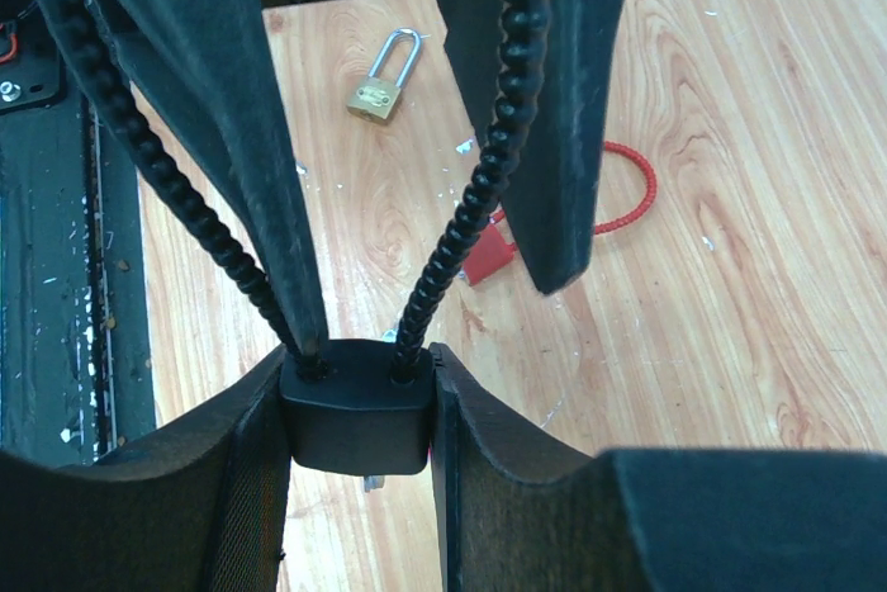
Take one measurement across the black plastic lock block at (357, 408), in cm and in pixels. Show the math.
Physical span: about 3.2 cm
Opposite edges: (357, 340), (357, 474)
Span in pixels = 474 - 340 = 134 px
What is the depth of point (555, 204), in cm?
9.6
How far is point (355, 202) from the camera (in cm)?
35.9
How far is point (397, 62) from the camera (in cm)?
38.2
